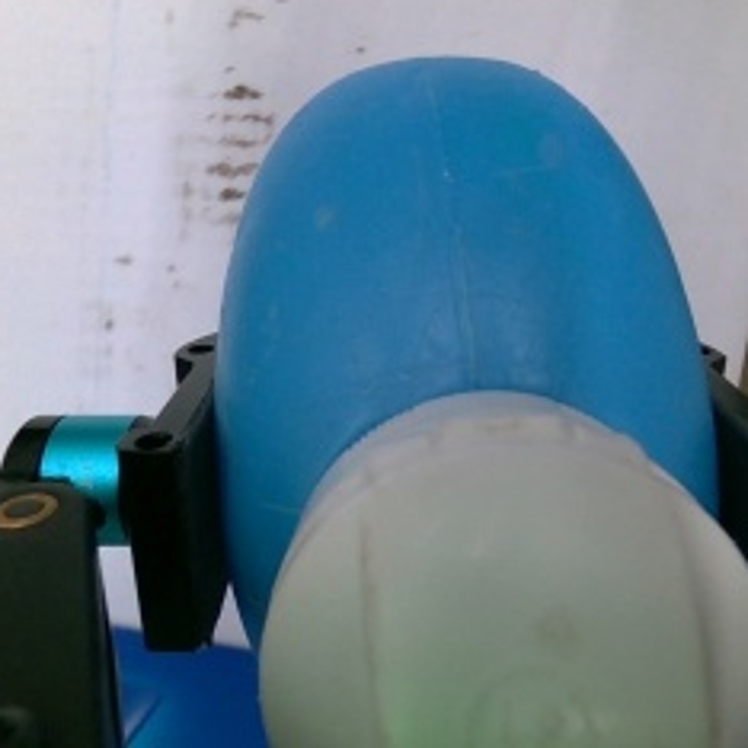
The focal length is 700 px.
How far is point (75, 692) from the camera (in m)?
0.053
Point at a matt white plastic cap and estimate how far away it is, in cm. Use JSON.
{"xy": [519, 599], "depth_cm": 5.7}
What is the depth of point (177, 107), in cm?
31.5
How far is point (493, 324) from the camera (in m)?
0.081
